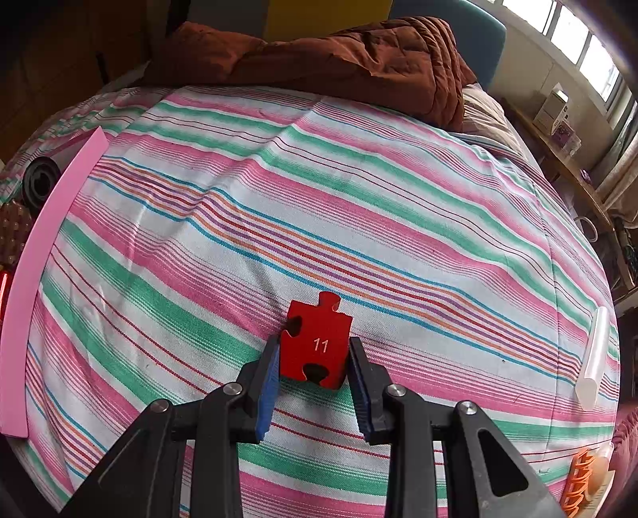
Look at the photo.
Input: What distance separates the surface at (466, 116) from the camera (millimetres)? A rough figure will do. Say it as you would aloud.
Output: two hundred eighty-one millimetres
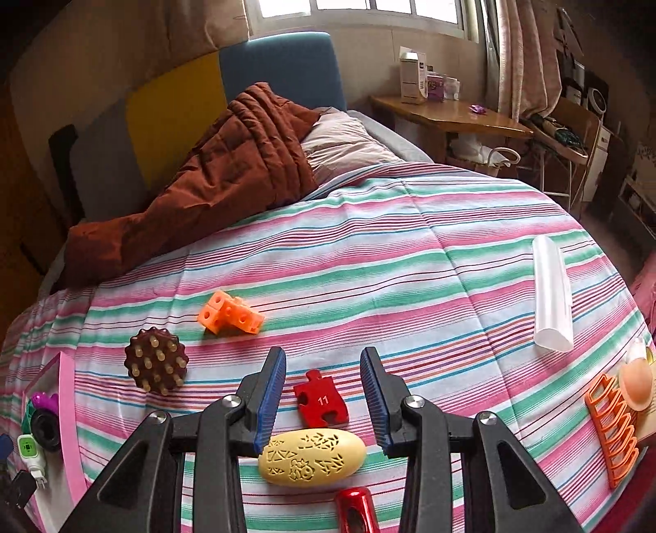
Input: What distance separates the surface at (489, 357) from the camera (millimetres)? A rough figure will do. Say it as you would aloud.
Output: one hundred seventy-eight millimetres
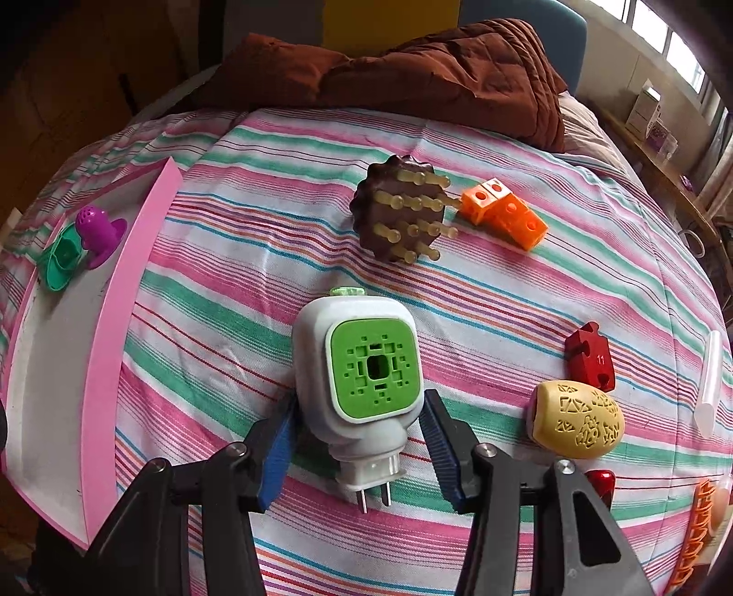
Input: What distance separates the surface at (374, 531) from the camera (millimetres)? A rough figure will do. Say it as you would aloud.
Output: one hundred two millimetres
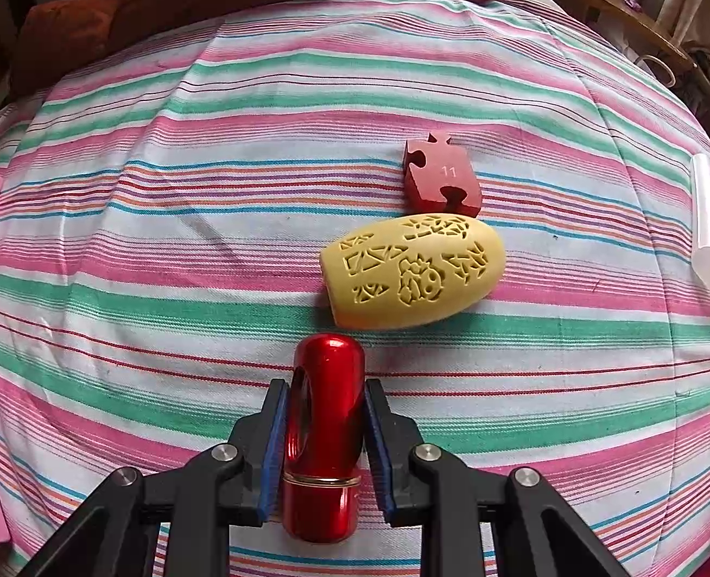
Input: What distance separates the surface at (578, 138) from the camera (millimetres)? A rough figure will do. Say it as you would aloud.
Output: one hundred seventy-three millimetres
